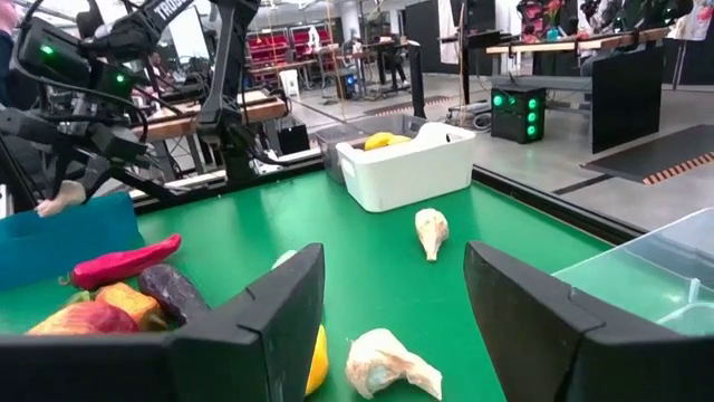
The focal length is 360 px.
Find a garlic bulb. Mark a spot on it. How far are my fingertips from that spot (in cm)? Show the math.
Where the fingertips would meet: pixel (390, 260), depth ≈ 10.9 cm
Garlic bulb: pixel (380, 361), depth ≈ 25.0 cm
Ahead = object depth - fingertip depth = 25.0 - 10.9 = 14.1 cm
Right of the fingertips ≈ 0.7 cm
Down from the fingertips ≈ 9.4 cm
Total distance = sqrt(ahead^2 + right^2 + down^2) = sqrt(14.1^2 + 0.7^2 + 9.4^2) = 17.0 cm
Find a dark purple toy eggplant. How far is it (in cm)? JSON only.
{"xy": [164, 284], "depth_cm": 36.5}
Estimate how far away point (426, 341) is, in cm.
30.1
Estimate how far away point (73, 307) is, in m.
0.29
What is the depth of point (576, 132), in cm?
338.2
